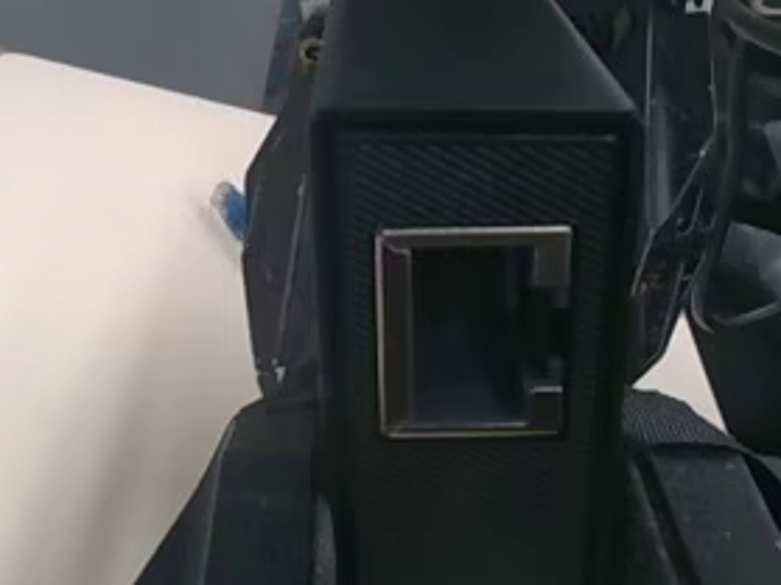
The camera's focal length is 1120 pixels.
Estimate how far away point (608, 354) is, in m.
0.074
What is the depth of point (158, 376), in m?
0.408
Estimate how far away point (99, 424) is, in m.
0.376
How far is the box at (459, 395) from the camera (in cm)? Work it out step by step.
True size ≈ 2.0 cm
Opposite edges: (321, 391), (618, 400)
Apparent size = √((618 - 321)² + (400 - 391)²) = 297 px
Distance = focal length · true size / apparent size = 1120 · 2.0 / 297 = 7.5 cm
